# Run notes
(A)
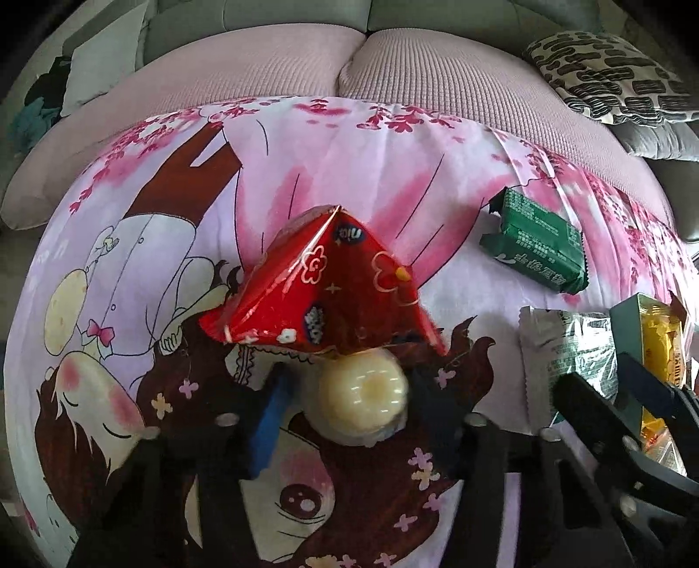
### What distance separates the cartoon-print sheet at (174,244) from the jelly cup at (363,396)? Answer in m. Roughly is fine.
0.13 metres

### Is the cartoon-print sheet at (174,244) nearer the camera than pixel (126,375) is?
No

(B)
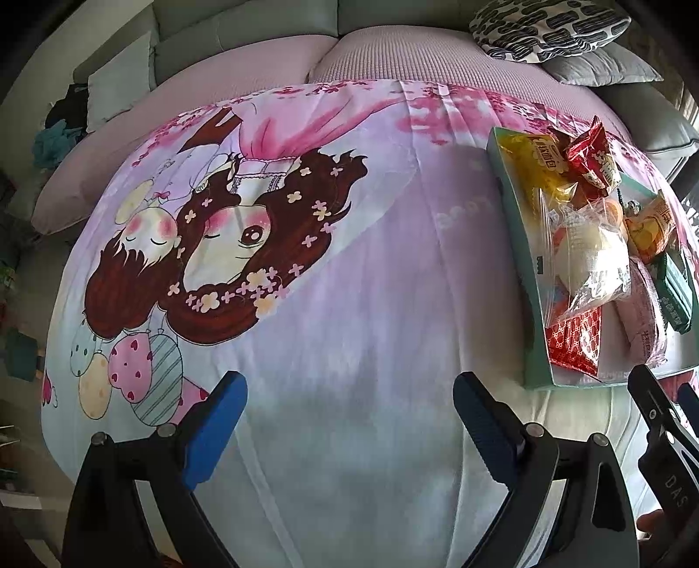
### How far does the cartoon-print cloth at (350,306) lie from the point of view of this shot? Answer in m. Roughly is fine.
0.17 metres

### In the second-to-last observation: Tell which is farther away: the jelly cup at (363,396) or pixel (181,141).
Pixel (181,141)

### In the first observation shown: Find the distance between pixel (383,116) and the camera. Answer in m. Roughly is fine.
0.19 metres

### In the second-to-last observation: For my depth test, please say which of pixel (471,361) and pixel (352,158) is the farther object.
Pixel (352,158)

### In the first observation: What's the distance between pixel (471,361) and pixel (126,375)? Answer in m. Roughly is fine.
0.18 metres

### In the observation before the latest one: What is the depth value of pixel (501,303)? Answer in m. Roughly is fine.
0.13 metres

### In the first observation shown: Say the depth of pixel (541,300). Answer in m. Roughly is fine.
0.13 metres

